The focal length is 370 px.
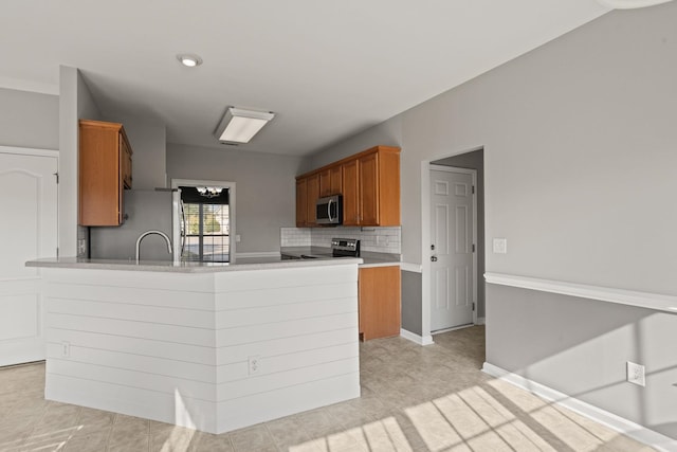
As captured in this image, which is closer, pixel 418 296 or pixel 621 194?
pixel 621 194

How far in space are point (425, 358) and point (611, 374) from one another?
1588 mm

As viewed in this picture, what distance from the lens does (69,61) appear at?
2.99 metres

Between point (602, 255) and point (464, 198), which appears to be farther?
point (464, 198)

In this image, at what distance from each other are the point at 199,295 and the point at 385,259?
8.80 ft

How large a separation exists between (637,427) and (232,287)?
2.60 metres

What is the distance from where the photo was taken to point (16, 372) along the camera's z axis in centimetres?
331

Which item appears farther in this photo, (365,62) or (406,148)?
(406,148)

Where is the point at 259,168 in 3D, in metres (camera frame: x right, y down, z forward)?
(-1.37, -0.99, 6.39)

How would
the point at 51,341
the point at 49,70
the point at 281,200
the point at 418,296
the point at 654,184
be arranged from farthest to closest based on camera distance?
the point at 281,200
the point at 418,296
the point at 49,70
the point at 51,341
the point at 654,184

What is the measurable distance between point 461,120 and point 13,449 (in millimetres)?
4072

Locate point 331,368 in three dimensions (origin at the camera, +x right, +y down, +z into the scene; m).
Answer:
(-0.05, 1.04, 2.68)

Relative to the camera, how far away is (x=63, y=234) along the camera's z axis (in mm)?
3076

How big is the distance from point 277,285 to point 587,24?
272cm

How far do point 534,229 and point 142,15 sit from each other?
312 centimetres

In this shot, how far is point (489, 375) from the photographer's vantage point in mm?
3178

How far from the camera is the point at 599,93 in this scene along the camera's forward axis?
241 cm

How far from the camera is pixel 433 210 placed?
4.45 m

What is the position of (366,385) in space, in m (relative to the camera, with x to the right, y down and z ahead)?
(0.23, 1.29, 2.98)

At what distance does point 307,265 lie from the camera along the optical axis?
257 cm

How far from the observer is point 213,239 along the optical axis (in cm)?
714

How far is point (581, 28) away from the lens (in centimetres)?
251

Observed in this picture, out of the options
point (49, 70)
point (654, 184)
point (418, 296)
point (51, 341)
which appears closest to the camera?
point (654, 184)
